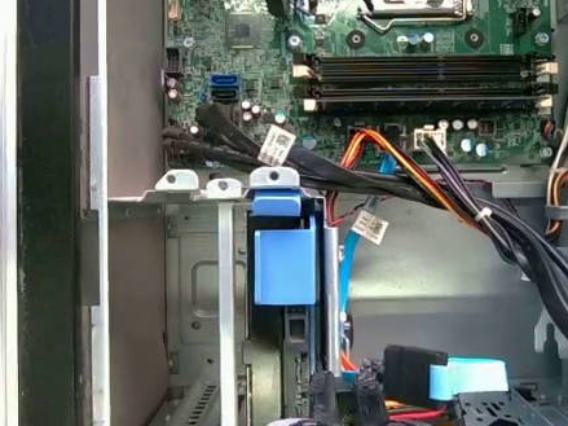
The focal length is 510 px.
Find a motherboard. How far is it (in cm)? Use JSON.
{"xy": [340, 5], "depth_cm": 32.4}
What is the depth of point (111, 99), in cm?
23.5
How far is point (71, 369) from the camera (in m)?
0.162
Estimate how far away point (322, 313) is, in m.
0.190
